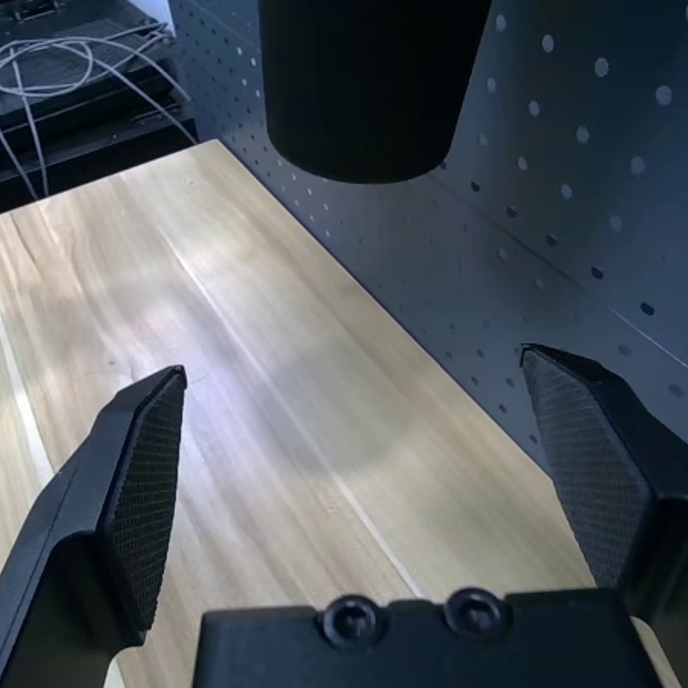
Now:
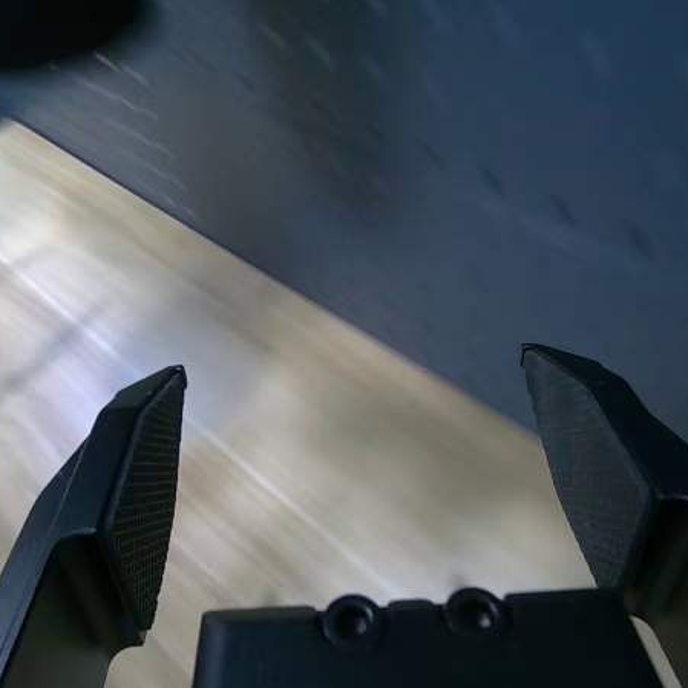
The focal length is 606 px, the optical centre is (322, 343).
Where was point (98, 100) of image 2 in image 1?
hidden
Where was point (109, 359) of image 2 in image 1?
[263, 385]
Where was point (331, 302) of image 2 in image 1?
[481, 394]
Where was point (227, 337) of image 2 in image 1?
[374, 397]
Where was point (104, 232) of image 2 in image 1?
[280, 265]
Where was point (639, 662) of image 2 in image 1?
on the gripper
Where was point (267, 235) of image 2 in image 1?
[439, 316]
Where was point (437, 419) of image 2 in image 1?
[559, 535]
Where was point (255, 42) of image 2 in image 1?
[504, 163]
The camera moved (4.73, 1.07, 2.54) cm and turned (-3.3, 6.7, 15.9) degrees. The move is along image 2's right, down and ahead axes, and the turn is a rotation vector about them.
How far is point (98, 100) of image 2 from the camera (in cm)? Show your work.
Match in image 1: hidden, so can't triangulate
Estimated depth ≈ 36.3 cm
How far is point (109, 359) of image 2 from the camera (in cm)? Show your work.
Match in image 1: (263, 385)
Lens distortion: small
Corrected for the turn = (263, 385) rotated by (3.3, -6.7, -15.9) degrees = (201, 375)
Shift in x = 201 - 109 = 92 px
Pixels from centre = 201 - 322 = -121 px
Depth = (focal length * move right - pixels from centre * move ahead) / shift = (606 * 4.73 - (-121) * 2.54) / 92 = (2866.38 - (-307.34)) / 92 = 3173.72 / 92 = 34.5 cm
